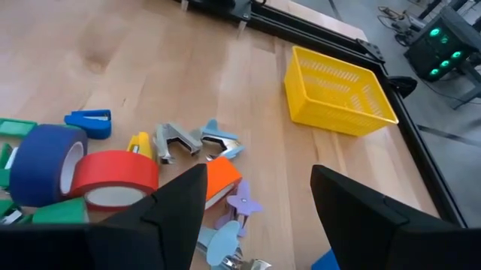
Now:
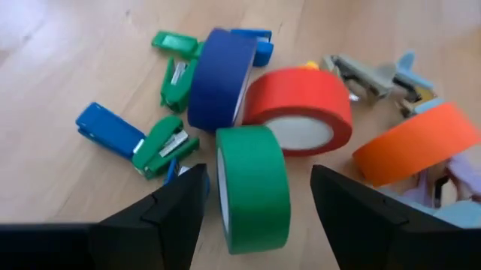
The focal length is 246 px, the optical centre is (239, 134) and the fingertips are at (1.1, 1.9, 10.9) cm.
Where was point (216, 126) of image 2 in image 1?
[41, 204]
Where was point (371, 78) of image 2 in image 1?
[187, 140]
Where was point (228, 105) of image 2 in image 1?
[49, 186]
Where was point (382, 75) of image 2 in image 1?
[194, 137]
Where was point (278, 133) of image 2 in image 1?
[100, 198]
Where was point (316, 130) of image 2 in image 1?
[129, 192]
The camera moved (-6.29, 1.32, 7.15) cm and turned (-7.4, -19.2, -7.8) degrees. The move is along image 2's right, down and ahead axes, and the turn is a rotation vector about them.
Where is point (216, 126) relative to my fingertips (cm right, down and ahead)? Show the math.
Match in image 1: (41, 204)
Lens distortion: small
Without the rotation = (41, 204) rotated by (7.4, 19.2, 7.8) degrees = (150, 144)
Parallax in x = 150 - 216 = -66 px
Pixels from centre = 150 - 239 = -89 px
Depth = (focal length * move right - pixels from centre * move ahead) / parallax = (246 * (-6.29) - (-89) * 7.15) / (-66) = (-1547.34 - (-636.35)) / (-66) = -910.99 / (-66) = 13.8 cm
Right of the camera = (x - centre x) * depth / focal length = (216 - 239) * 13.8 / 246 = -1.3 cm
Down from the camera = (y - centre y) * depth / focal length = (126 - 134) * 13.8 / 246 = -0.4 cm
From the fingertips = (right, down, depth) - fingertips = (-1.3, -0.4, 13.8) - (1.1, 1.9, 10.9) = (-2.4, -2.3, 2.9) cm
Would the fingertips close on that exact spot? no
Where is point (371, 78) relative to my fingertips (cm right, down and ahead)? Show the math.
Match in image 1: (187, 140)
Lens distortion: small
Without the rotation = (187, 140) rotated by (7.4, 19.2, 7.8) degrees = (272, 107)
Parallax in x = 272 - 371 = -99 px
Pixels from centre = 272 - 239 = 33 px
Depth = (focal length * move right - pixels from centre * move ahead) / parallax = (246 * (-6.29) - 33 * 7.15) / (-99) = (-1547.34 - 235.95) / (-99) = -1783.29 / (-99) = 18.0 cm
Right of the camera = (x - centre x) * depth / focal length = (371 - 239) * 18.0 / 246 = 9.7 cm
Down from the camera = (y - centre y) * depth / focal length = (78 - 134) * 18.0 / 246 = -4.1 cm
From the fingertips = (right, down, depth) - fingertips = (9.7, -4.1, 18.0) - (1.1, 1.9, 10.9) = (8.6, -6.0, 7.1) cm
Would the fingertips close on that exact spot? no
